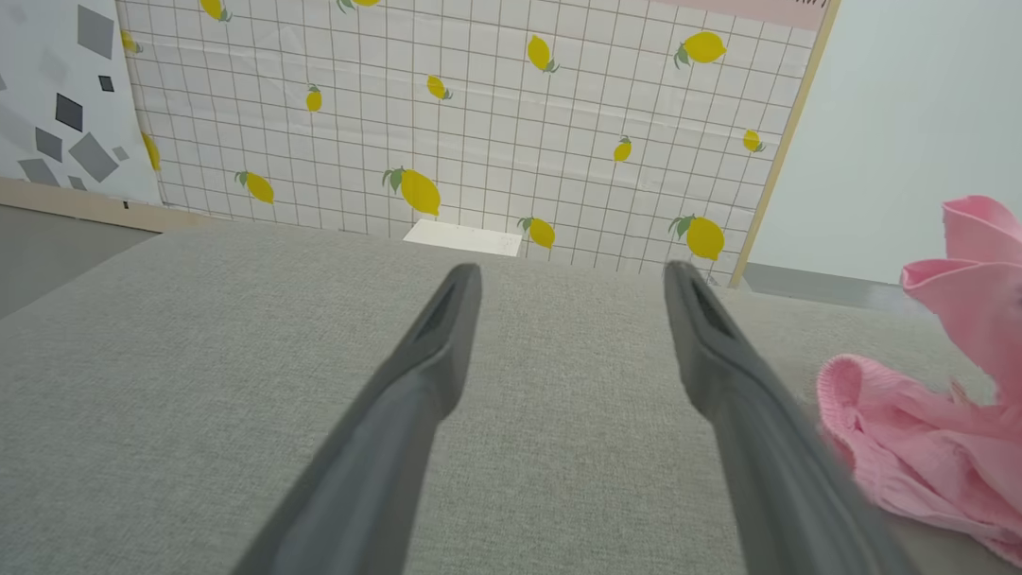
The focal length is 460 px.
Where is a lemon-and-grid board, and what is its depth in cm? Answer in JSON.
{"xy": [376, 92], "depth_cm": 84.9}
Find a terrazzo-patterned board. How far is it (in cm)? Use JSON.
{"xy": [77, 111], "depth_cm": 90.3}
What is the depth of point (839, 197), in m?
1.01
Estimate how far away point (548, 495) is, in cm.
22.0
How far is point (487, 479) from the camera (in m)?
0.22
